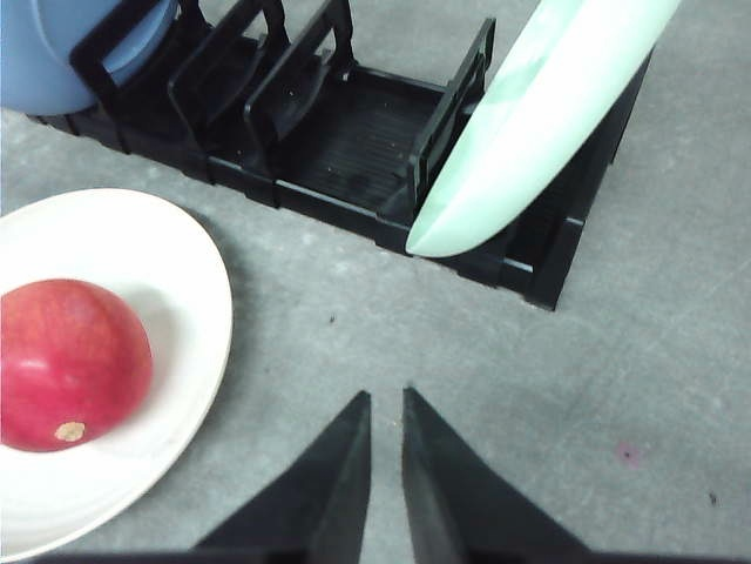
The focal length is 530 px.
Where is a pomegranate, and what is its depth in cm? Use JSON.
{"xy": [74, 343], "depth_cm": 22.7}
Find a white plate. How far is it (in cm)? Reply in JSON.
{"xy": [126, 241], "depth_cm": 32.2}
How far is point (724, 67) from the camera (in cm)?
34.4
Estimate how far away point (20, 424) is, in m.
0.222
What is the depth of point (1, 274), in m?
0.321
